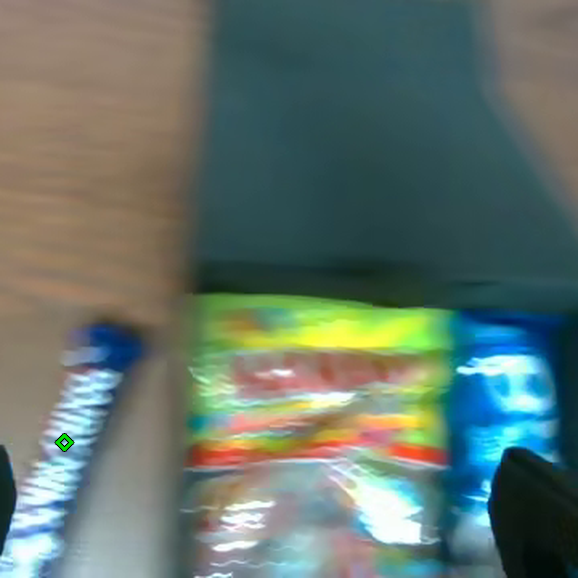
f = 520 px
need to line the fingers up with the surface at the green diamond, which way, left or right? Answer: left
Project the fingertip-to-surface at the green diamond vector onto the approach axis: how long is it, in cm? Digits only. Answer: 11.1
